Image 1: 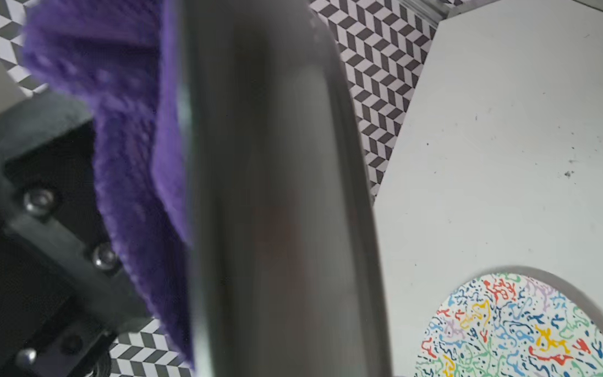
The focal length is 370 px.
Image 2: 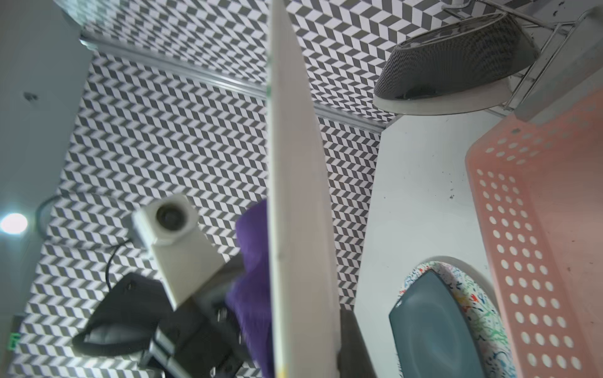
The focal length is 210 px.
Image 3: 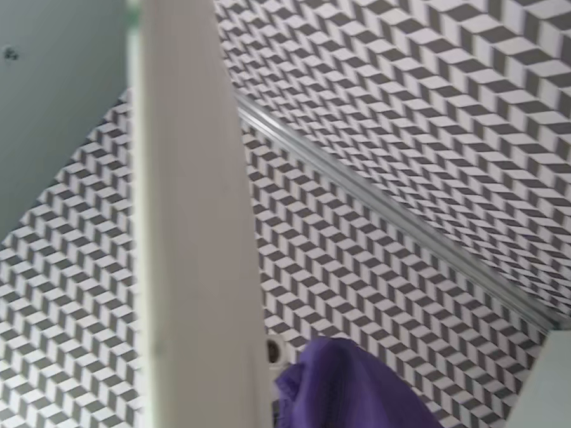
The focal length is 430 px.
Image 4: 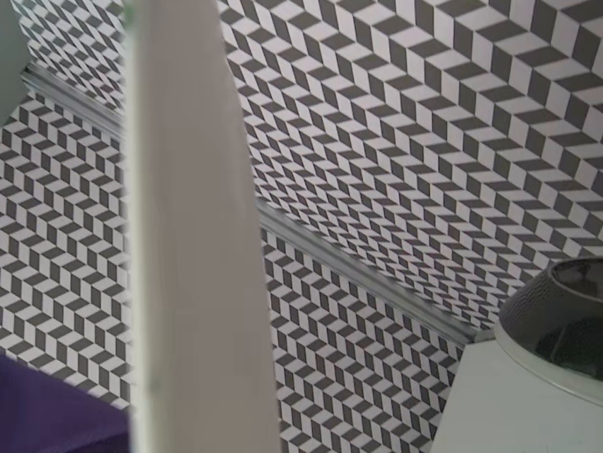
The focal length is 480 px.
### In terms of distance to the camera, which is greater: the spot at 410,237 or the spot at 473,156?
the spot at 410,237

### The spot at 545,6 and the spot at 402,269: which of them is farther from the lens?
the spot at 402,269

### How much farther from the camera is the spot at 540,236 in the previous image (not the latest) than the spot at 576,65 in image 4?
256 mm

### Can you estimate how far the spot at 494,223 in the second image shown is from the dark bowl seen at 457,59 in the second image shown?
174 mm

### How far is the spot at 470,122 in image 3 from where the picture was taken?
585 mm

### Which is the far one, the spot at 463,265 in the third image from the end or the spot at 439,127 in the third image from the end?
the spot at 439,127 in the third image from the end

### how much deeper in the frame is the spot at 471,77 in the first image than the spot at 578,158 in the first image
181 mm

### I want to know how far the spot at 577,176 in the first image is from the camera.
354 mm

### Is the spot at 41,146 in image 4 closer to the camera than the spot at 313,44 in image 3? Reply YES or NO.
NO

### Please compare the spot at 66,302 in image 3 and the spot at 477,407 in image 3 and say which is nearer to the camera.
the spot at 66,302 in image 3

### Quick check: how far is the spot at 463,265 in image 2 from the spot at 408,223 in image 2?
158 mm

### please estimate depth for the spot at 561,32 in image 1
416 mm

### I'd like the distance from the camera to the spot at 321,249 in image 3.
843 mm

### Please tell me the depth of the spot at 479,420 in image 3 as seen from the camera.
819 mm

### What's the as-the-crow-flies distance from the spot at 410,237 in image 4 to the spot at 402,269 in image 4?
108 mm

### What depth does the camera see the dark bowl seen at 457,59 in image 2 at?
228 mm

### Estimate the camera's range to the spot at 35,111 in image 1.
95 mm

